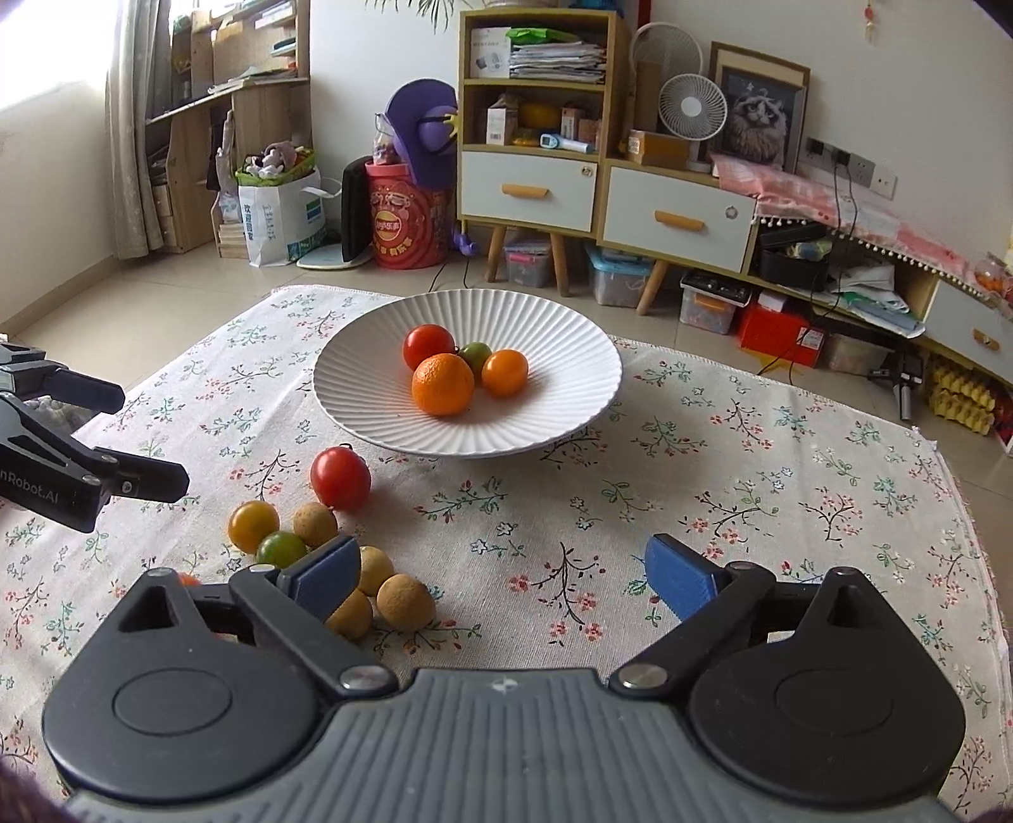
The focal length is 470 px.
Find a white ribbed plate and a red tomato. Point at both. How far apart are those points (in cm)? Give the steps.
White ribbed plate: at (558, 418), depth ≈ 27.5 cm
Red tomato: at (429, 345), depth ≈ 31.8 cm
Gap in the image plane ≈ 9.7 cm
Depth gap = 31.8 - 27.5 = 4.3 cm
Straight-line distance = √(gap in the image plane² + depth gap²) = √(9.7² + 4.3²) = 10.6 cm
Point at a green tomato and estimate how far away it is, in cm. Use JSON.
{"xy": [282, 548], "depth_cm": 21.0}
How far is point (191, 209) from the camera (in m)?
1.606
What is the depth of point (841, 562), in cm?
22.6
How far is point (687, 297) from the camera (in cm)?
111.4
